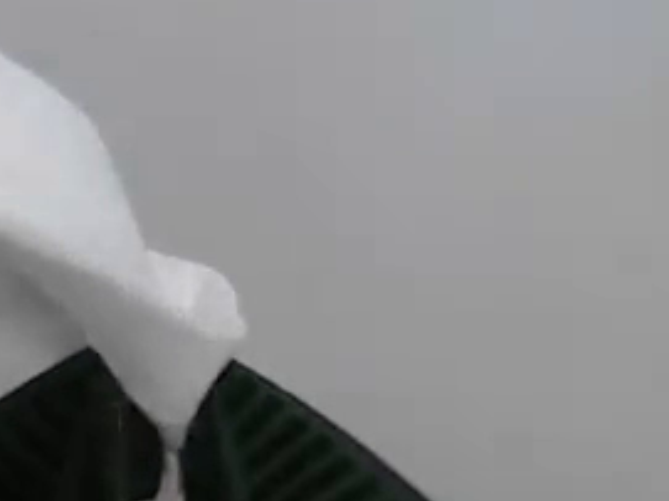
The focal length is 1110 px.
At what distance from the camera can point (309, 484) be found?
0.345 ft

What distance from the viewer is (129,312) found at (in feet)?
0.429

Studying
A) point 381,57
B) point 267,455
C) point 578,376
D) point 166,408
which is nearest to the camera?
point 267,455

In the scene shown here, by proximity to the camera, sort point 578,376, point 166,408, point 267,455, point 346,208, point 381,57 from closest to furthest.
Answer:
point 267,455, point 166,408, point 381,57, point 346,208, point 578,376

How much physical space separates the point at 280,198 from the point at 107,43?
0.105m

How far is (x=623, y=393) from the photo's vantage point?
55.7cm

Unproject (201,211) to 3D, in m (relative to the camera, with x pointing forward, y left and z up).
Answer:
(0.509, 0.061, 0.018)

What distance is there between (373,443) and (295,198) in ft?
0.589

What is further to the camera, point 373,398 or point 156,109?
point 373,398

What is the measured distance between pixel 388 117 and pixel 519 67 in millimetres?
57

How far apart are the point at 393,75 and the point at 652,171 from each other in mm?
111

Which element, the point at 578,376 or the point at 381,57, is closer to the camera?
the point at 381,57

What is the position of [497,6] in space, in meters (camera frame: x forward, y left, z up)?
(0.414, -0.061, 0.091)

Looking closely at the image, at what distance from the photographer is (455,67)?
0.435 m

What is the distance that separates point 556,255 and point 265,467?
0.404 meters

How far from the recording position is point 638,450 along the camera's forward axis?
0.585 meters

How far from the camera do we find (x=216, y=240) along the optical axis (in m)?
0.521

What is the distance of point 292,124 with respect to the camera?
46.5 centimetres

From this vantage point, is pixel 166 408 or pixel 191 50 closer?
pixel 166 408

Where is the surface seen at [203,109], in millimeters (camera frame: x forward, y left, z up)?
(466, 55, 60)

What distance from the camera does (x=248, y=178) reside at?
0.491m

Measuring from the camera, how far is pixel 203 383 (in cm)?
13.0

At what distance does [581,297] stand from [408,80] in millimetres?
140
